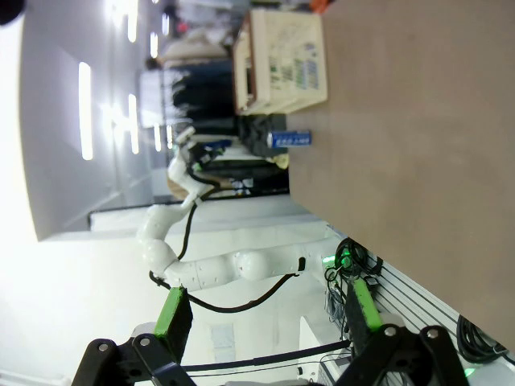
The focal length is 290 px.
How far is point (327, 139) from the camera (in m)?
0.771
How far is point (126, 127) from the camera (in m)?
2.654
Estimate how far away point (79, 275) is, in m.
1.543
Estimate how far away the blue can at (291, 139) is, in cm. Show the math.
Real span ≈ 13.1 cm
Opposite edges: (267, 139), (311, 139)
Apparent span = 311 - 267 = 44 px
Depth = focal length · real span / apparent span = 290 · 13.1 / 44 = 86.3 cm
